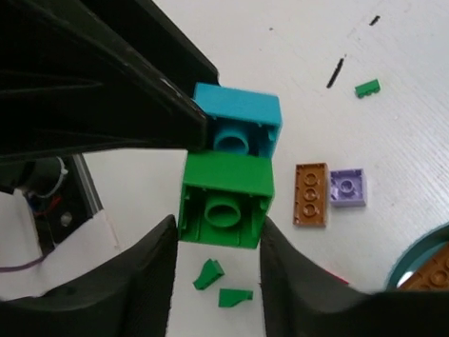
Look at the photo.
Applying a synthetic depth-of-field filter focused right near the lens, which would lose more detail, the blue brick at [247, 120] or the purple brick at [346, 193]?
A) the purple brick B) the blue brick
A
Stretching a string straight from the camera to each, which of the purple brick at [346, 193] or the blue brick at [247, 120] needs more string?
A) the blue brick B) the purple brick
B
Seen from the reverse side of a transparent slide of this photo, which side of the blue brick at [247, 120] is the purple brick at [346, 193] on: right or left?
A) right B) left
B
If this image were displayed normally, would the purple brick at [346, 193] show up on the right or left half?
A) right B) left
A
